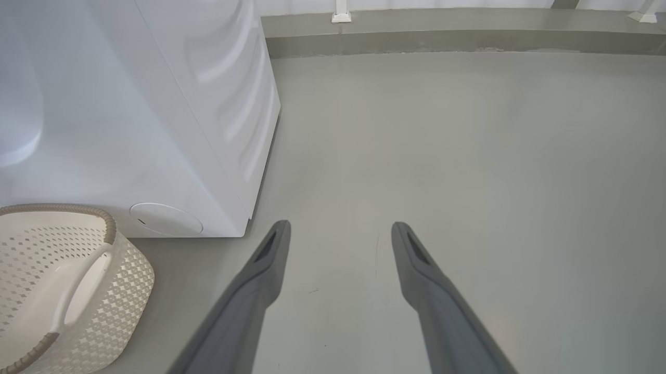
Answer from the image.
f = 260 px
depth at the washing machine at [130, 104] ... 9.1 inches
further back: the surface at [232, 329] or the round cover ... The round cover
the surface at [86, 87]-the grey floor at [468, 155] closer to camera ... The surface at [86, 87]
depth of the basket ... 12.7 inches
